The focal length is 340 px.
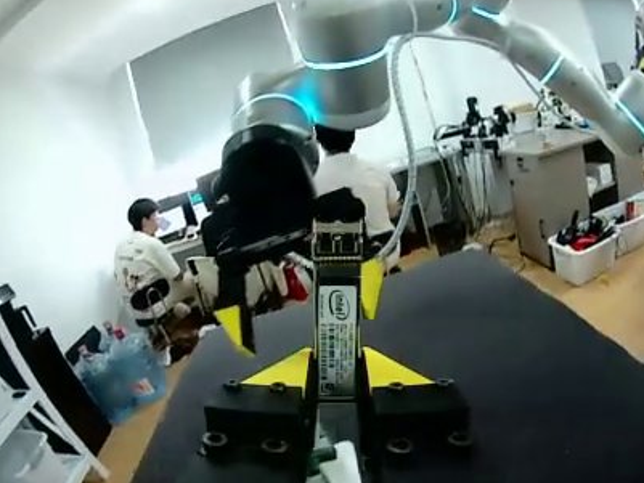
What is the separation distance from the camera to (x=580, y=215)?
5.375ft

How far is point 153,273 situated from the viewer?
2.11 meters

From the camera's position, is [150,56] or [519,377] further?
[150,56]

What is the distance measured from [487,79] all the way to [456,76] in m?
0.33

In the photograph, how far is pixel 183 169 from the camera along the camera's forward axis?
3080mm

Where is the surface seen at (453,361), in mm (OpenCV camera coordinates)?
(182, 171, 427)

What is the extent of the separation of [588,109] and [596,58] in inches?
156.06

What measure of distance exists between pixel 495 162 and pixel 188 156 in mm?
2741

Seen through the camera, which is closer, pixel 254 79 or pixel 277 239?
pixel 277 239

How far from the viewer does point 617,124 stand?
0.44 m

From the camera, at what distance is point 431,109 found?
113.10 inches

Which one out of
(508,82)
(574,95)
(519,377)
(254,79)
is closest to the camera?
(519,377)

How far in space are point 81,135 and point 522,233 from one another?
3689mm

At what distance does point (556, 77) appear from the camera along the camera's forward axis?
0.47 m

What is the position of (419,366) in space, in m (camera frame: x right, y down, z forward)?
(0.138, 0.180, 0.445)

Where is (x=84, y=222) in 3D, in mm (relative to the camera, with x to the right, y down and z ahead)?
(-2010, -134, 2343)

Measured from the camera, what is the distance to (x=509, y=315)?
0.47 meters

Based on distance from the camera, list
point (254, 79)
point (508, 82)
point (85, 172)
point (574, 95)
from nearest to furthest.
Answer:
point (254, 79)
point (574, 95)
point (85, 172)
point (508, 82)

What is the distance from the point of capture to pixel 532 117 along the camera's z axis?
229.9 centimetres

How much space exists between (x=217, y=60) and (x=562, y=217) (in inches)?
122.57

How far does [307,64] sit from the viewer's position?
344 mm

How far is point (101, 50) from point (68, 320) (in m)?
2.26
